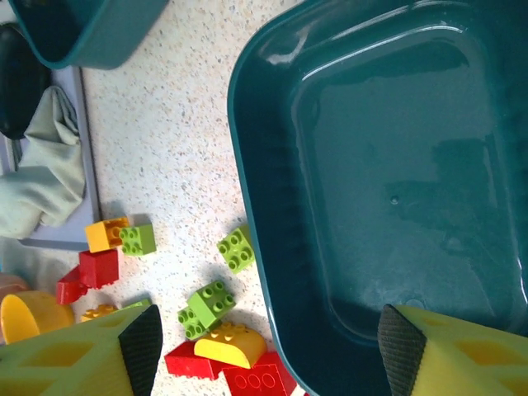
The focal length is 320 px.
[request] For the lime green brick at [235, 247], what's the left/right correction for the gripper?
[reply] 1.1 inches left
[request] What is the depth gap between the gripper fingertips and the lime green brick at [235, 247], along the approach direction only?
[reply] 6.5 inches
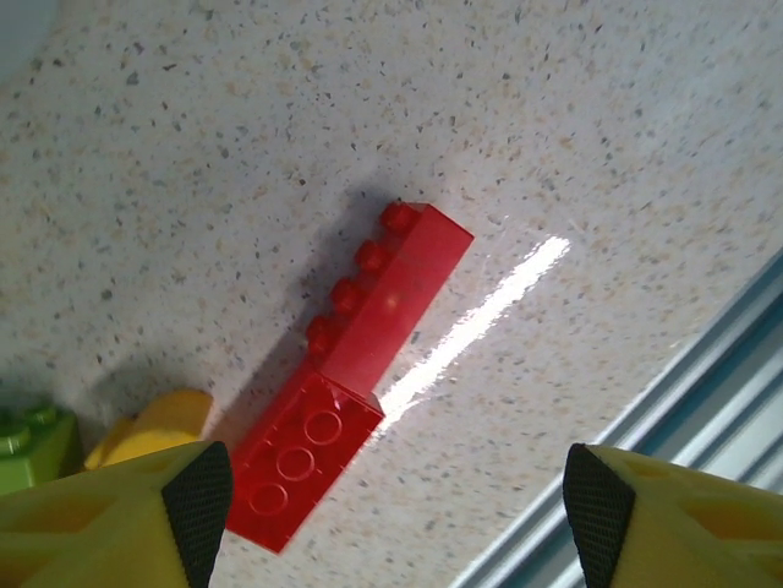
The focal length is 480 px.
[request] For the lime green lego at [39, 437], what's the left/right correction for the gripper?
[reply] 4.4 inches left
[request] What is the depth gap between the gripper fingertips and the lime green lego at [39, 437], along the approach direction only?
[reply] 1.6 inches
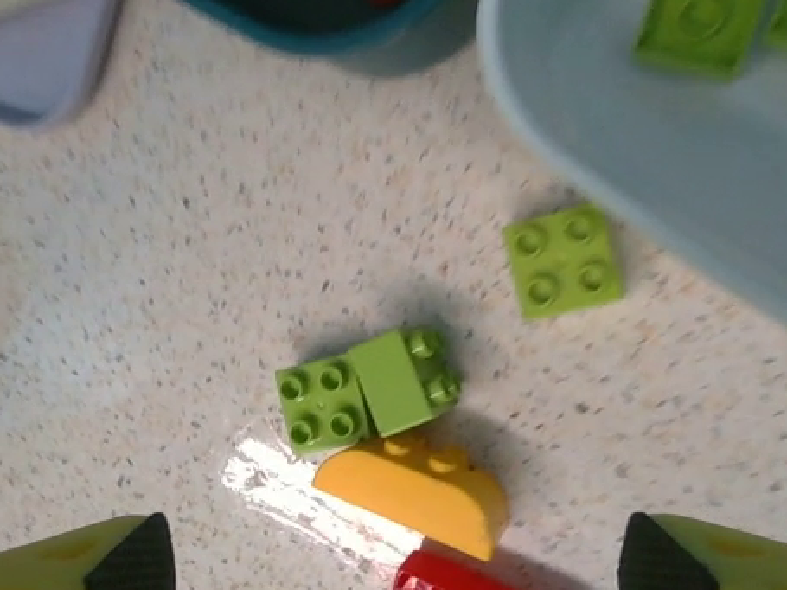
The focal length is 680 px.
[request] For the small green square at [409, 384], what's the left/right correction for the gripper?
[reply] 0.2 inches right
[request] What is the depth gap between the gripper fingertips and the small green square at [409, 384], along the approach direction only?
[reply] 4.5 inches
